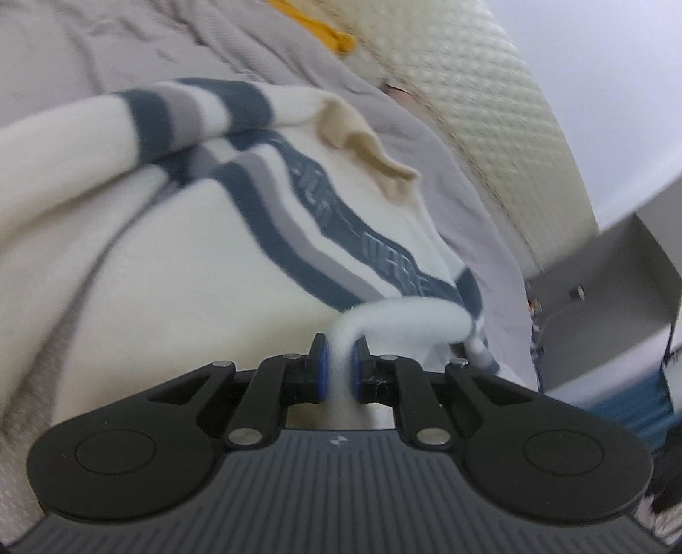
### What's the distance to the surface at (x=430, y=152) from the camera position? Reply in plain English.
The surface at (x=430, y=152) is at a depth of 66.3 centimetres.

### Which sits further from the lens, the surface at (x=613, y=272) or the surface at (x=378, y=268)? Reply in plain English.
From the camera's viewpoint, the farther of the surface at (x=378, y=268) and the surface at (x=613, y=272) is the surface at (x=613, y=272).

### Using depth, how far is the surface at (x=544, y=351) from the surface at (x=613, y=272)? Reply in plain English.
The vector from the surface at (x=544, y=351) to the surface at (x=613, y=272) has a length of 58.9 centimetres.

### In this image, which is closer: the surface at (x=194, y=205) or the surface at (x=544, y=351)? Reply in plain English.
The surface at (x=194, y=205) and the surface at (x=544, y=351) differ in depth, and the closer of them is the surface at (x=194, y=205).

### Estimate the distance between the camera and the surface at (x=311, y=143). Reply in plain English.
The camera is separated from the surface at (x=311, y=143) by 43.5 centimetres.

### Work out how far the surface at (x=184, y=186) is from the camera's viewpoint. Reply in plain English.
The distance between the lens and the surface at (x=184, y=186) is 21.8 centimetres.

### distance the surface at (x=378, y=268) and the surface at (x=184, y=186)
Reply in plain English.
Straight-line distance, the surface at (x=378, y=268) to the surface at (x=184, y=186): 24.5 centimetres.

